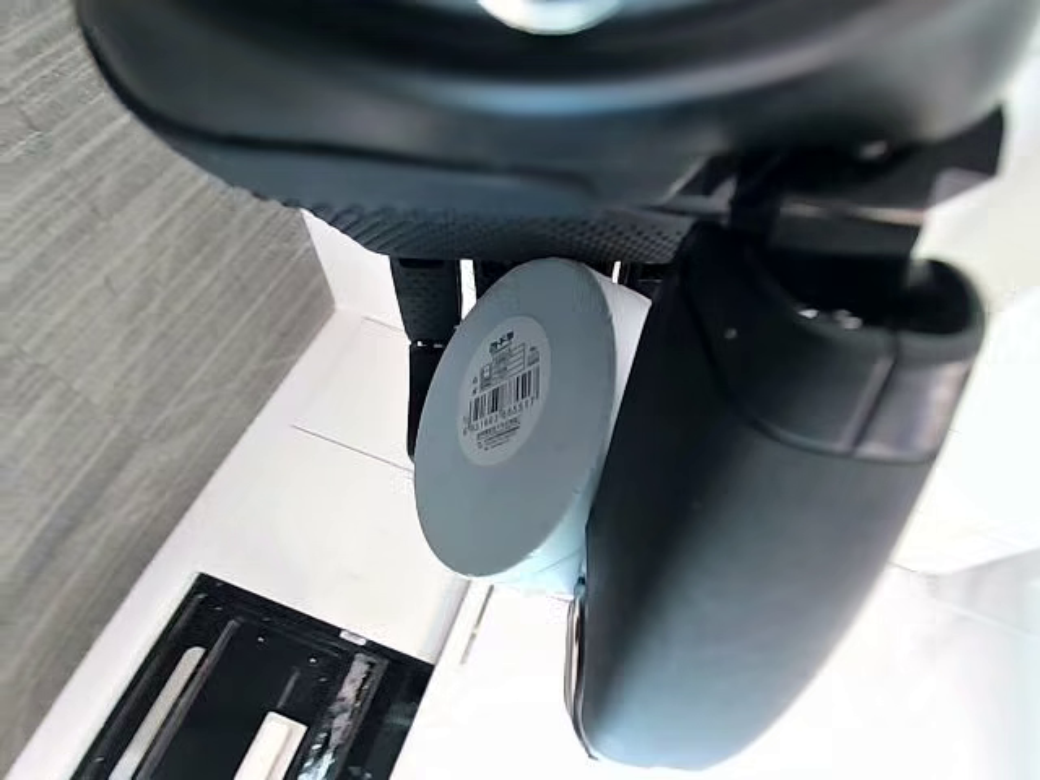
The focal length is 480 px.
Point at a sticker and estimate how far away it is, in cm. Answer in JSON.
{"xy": [504, 390], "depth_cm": 9.3}
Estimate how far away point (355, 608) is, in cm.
116.7
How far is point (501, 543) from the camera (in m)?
0.080
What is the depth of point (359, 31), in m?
0.037
